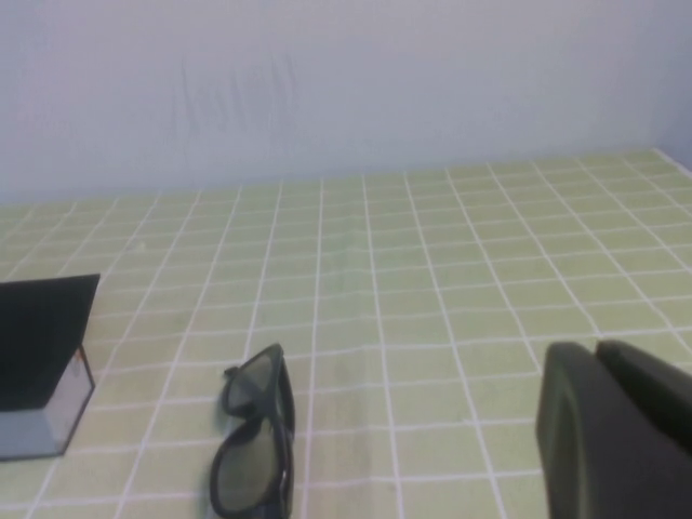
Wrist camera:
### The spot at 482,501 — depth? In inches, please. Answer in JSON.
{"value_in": 12.8}

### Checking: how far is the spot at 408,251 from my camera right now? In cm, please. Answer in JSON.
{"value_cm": 58.3}

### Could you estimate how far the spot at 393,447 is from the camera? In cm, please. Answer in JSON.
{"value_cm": 36.2}

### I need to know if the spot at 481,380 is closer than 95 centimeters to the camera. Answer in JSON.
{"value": true}

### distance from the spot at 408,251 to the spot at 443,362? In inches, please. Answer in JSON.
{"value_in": 6.8}

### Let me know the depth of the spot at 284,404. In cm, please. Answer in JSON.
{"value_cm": 38.2}

